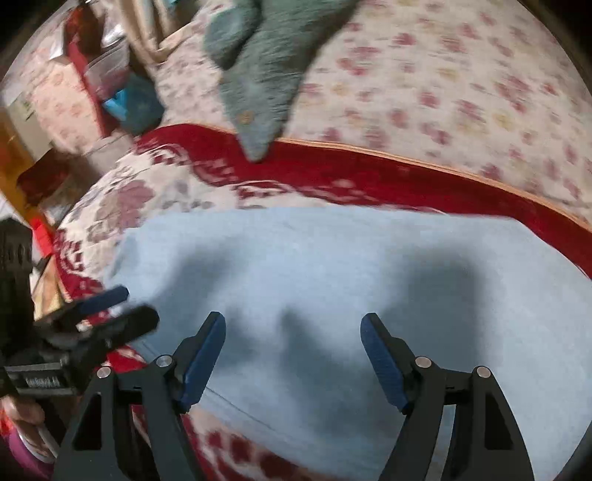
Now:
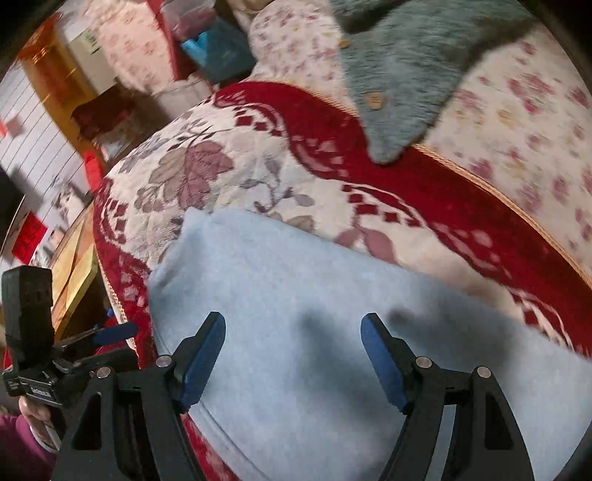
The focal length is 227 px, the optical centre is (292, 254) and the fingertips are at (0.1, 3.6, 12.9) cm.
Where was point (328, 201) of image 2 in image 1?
[224, 200]
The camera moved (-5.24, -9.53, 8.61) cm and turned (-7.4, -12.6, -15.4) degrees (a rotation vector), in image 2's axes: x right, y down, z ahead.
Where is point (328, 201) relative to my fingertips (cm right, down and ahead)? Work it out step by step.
Match in image 1: (224, 200)
Lens distortion: too large to triangulate
Depth by eye: about 30.1 cm
Right of the camera: about 4.9 cm
Down from the camera: about -7.2 cm
Offset = (right, down, depth) - fingertips = (4.9, -7.2, 30.1) - (0.1, 3.6, 12.9) = (4.8, -10.8, 17.2) cm
Between the fingers? no
